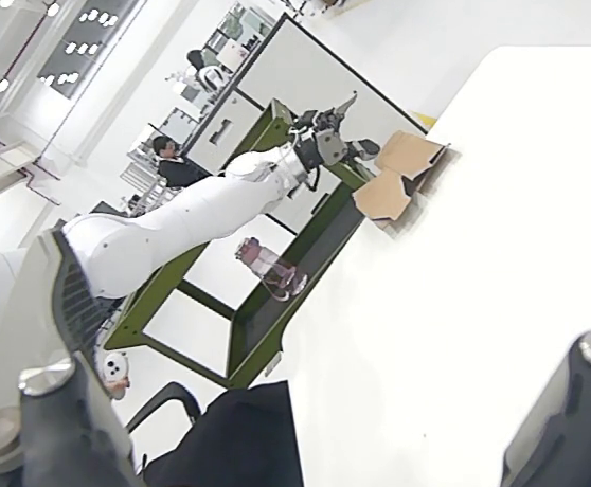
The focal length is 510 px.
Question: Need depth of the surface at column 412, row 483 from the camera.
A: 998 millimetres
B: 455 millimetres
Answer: B

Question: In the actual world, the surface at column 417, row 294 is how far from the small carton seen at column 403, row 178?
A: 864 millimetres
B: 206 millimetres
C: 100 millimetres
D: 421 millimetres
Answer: B

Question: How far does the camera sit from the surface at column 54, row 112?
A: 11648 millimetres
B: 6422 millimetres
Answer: B

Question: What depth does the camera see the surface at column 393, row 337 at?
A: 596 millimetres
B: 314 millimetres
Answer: A

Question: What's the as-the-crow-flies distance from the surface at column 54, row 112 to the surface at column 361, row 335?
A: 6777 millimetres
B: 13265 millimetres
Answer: A

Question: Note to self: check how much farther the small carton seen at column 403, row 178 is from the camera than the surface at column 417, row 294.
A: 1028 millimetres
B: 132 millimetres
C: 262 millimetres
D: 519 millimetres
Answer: B

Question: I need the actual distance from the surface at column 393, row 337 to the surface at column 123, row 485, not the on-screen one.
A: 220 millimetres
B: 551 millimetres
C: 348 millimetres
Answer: B

